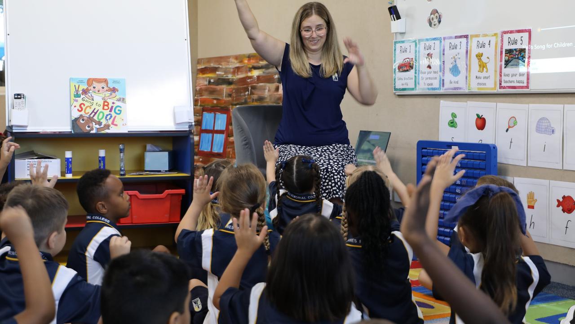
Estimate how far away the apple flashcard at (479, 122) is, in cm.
318.9
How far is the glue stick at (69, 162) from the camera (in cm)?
327.0
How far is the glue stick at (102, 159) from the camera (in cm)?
336.9
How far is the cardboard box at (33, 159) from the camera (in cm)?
318.4
